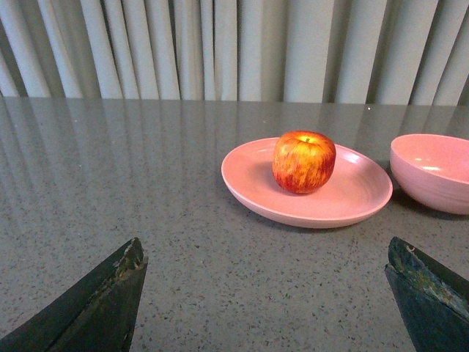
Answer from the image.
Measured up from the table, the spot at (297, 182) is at 3.0 cm.
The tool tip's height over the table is 11.8 cm.
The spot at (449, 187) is 4.7 cm above the table.
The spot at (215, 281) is 0.0 cm above the table.
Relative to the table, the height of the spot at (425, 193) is 3.1 cm.
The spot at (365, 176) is 1.5 cm above the table.
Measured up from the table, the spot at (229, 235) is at 0.0 cm.
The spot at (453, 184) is 5.2 cm above the table.
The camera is 18.6 cm above the table.
